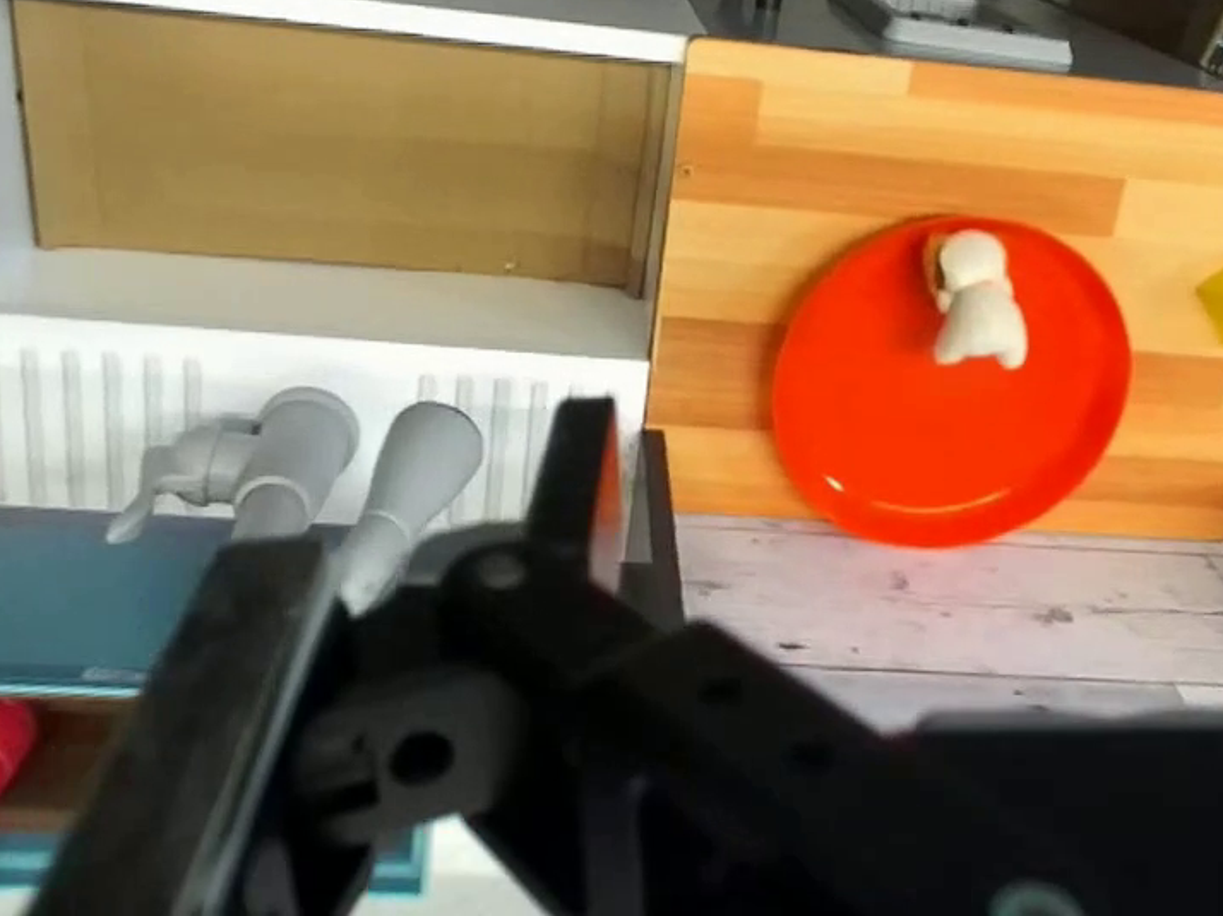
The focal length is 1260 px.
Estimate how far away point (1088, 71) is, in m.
0.661
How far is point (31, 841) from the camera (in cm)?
54.7
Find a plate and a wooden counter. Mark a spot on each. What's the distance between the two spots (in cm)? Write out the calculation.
Plate: pixel (934, 444), depth ~ 65.5 cm
Wooden counter: pixel (1199, 173), depth ~ 65.0 cm
Difference across the image ~ 19.6 cm
Depth difference = 65.5 - 65.0 = 0.5 cm
Total distance = sqrt(difference across the image**2 + depth difference**2) = sqrt(19.6**2 + 0.5**2) = 19.6 cm
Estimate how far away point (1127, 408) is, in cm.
69.6
